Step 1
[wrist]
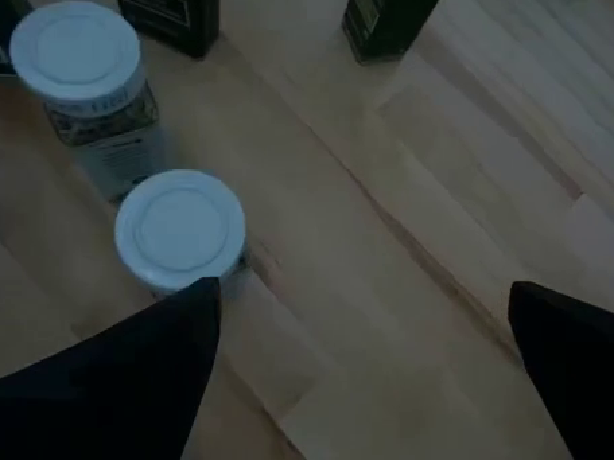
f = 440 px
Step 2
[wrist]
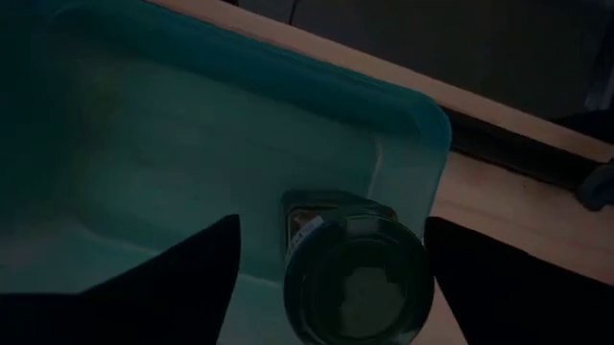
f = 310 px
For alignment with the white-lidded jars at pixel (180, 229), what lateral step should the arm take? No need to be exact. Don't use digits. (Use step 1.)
Left six centimetres.
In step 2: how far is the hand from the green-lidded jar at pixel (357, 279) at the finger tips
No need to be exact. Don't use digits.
Two centimetres.
